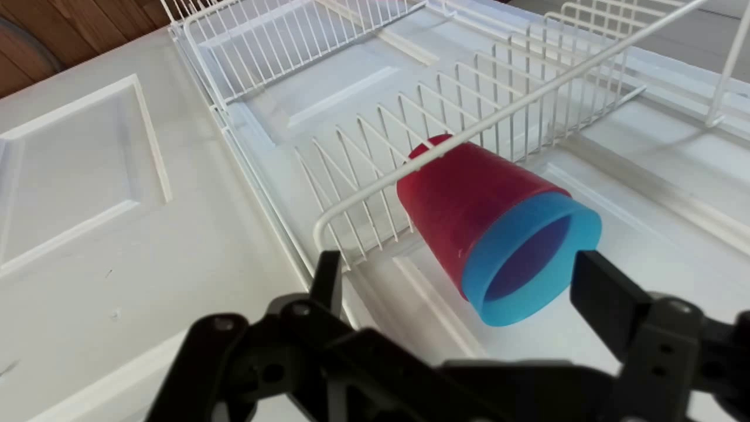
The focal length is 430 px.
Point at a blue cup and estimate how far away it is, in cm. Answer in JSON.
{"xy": [504, 240], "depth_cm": 19.1}
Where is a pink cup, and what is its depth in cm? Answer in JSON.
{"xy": [469, 200], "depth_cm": 21.0}
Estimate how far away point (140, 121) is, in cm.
56.3
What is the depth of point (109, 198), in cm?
45.5
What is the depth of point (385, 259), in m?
0.31
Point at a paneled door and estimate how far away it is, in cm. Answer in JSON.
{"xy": [217, 234], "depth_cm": 36.8}
